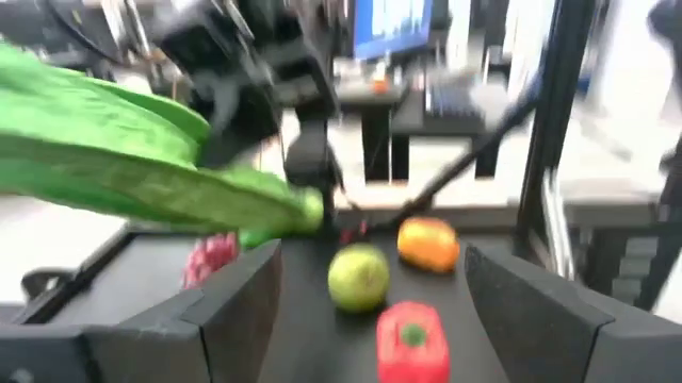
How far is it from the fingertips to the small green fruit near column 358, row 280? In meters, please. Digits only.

0.320

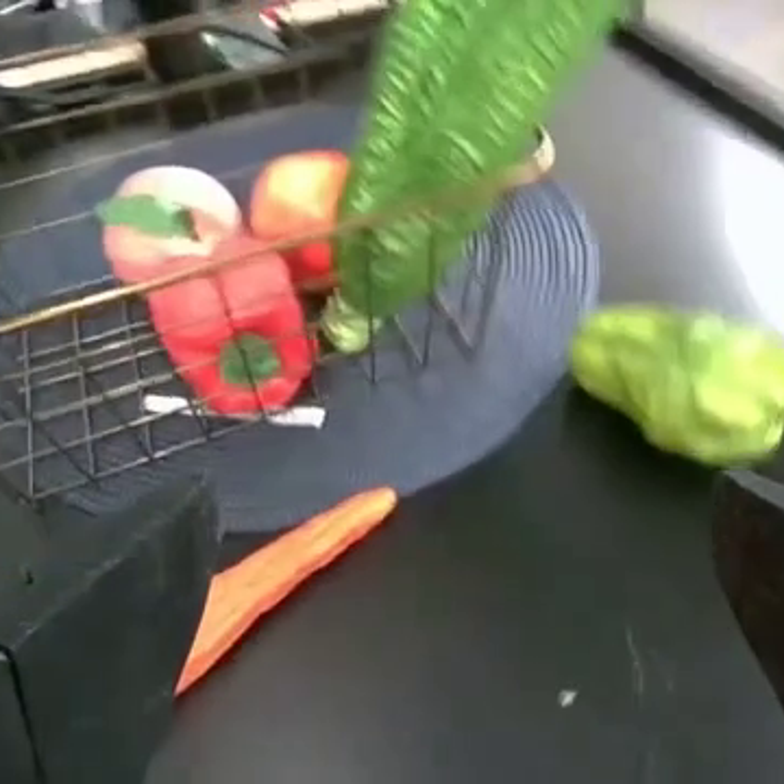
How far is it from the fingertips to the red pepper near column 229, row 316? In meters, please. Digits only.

0.222

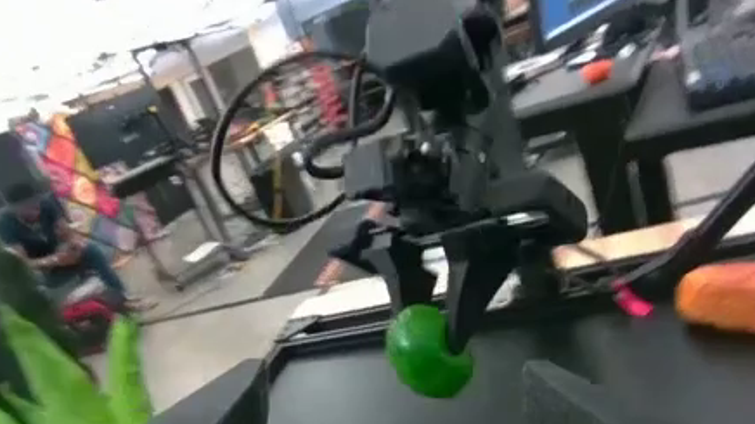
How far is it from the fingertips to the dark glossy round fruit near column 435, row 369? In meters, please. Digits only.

0.259

